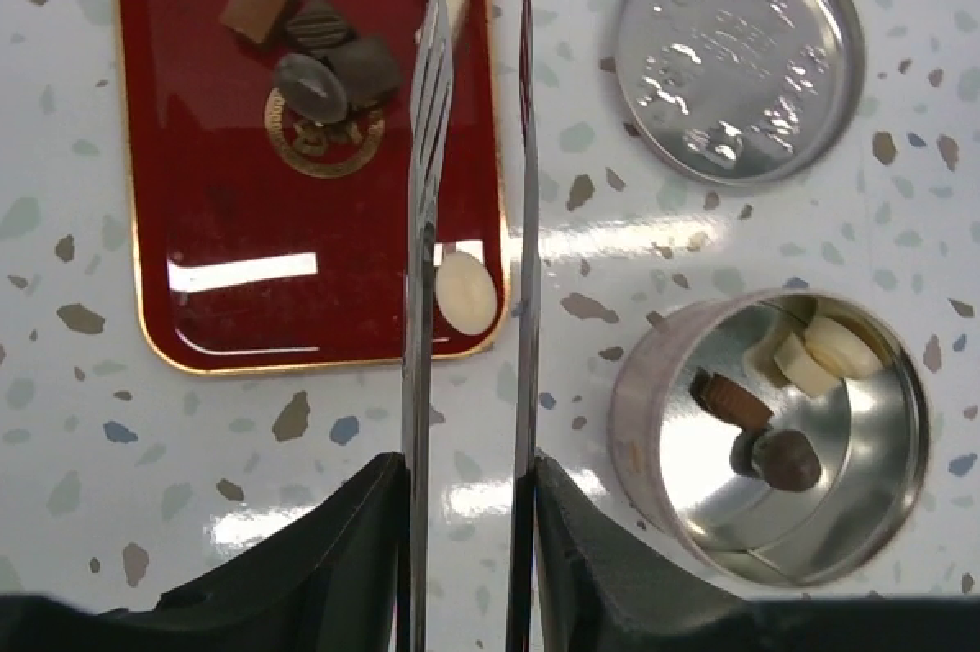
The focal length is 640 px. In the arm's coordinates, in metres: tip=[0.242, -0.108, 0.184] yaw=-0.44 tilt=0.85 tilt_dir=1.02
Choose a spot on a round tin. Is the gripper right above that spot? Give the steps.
Round tin: pixel (741, 58)
Going straight down, the gripper lands at: (438, 411)
Offset right in the picture ≈ 0.159 m
Offset up in the picture ≈ 0.186 m
Picture right, in the arm's axes = (cos(yaw), sin(yaw)) = (cos(-0.44), sin(-0.44)) = (0.905, -0.426)
Picture up, in the arm's axes = (-sin(yaw), cos(yaw)) = (0.426, 0.905)
Move = offset right × picture right + offset up × picture up = 0.159 × (0.905, -0.426) + 0.186 × (0.426, 0.905) = (0.223, 0.101) m
Goal = tip + move = (0.242, -0.108) + (0.223, 0.101) = (0.465, -0.007) m
Length of the move = √(0.223² + 0.101²) = 0.245 m
Lined up (within 0.02 m)? 0.245 ≥ 0.02, so no
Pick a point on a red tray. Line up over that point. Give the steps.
Red tray: pixel (271, 217)
Going straight down, the gripper lands at: (438, 411)
Offset right in the picture ≈ -0.081 m
Offset up in the picture ≈ 0.093 m
Picture right, in the arm's axes = (cos(yaw), sin(yaw)) = (cos(-0.44), sin(-0.44)) = (0.905, -0.426)
Picture up, in the arm's axes = (-sin(yaw), cos(yaw)) = (0.426, 0.905)
Move = offset right × picture right + offset up × picture up = -0.081 × (0.905, -0.426) + 0.093 × (0.426, 0.905) = (-0.034, 0.119) m
Goal = tip + move = (0.242, -0.108) + (-0.034, 0.119) = (0.208, 0.011) m
Length of the move = √((-0.034)² + 0.119²) = 0.124 m
Lined up before the move (within 0.02 m)? 0.124 ≥ 0.02, so no
